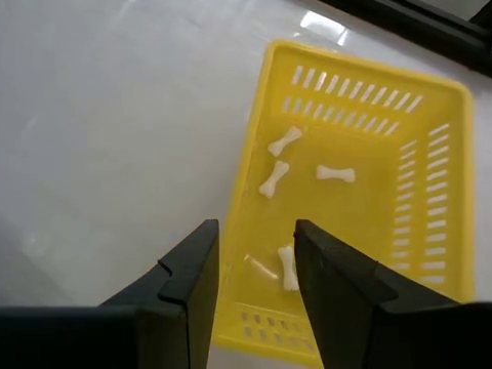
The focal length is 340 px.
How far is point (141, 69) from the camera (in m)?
0.234
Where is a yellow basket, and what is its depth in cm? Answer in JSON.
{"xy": [381, 116], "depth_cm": 20.5}
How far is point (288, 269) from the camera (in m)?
0.194
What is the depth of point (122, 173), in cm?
21.0
